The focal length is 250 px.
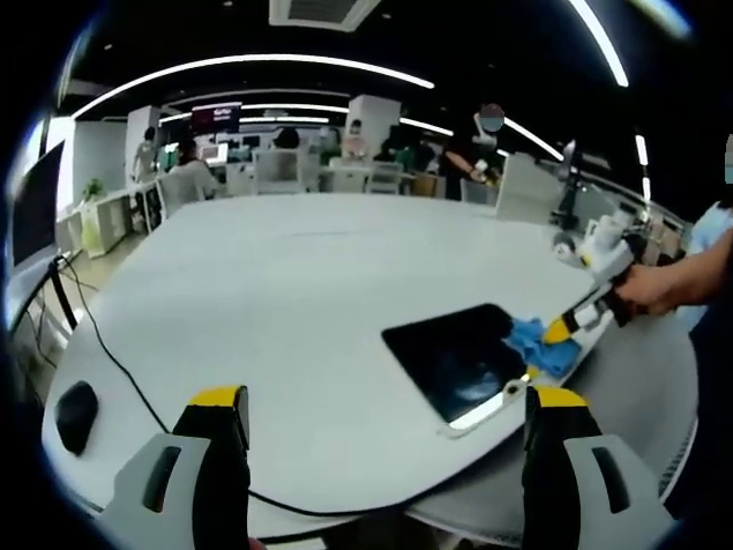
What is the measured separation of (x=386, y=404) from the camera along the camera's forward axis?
0.713ft

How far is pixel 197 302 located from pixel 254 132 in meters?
3.037

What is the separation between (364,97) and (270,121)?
1358 millimetres

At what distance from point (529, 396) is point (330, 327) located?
0.854 ft

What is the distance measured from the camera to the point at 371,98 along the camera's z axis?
9.487ft

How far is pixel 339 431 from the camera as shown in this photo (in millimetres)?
187

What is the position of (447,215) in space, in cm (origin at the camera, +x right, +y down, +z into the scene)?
(36.5, -27.2, 105.3)

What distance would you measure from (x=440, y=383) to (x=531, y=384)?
0.418 ft

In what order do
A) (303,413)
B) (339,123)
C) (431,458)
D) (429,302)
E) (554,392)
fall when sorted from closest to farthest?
(554,392), (431,458), (303,413), (429,302), (339,123)

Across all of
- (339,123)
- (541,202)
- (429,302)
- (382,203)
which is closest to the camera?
(429,302)

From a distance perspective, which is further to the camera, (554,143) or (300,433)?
(554,143)

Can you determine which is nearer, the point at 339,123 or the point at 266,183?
the point at 266,183

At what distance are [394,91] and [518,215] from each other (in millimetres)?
2966

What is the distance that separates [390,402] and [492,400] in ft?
0.373

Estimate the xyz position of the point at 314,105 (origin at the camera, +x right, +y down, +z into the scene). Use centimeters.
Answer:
(-76.0, -237.1, 279.8)

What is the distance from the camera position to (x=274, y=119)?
2734 millimetres

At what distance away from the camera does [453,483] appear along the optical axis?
140mm

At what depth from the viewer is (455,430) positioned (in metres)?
0.189

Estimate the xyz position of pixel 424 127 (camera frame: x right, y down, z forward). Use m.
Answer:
(0.862, -2.288, 3.237)

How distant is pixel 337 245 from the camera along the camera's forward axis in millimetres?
571

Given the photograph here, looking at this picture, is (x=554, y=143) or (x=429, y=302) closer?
(x=429, y=302)

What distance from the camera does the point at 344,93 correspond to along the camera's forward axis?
2802 millimetres

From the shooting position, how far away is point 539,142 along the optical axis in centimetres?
303.7
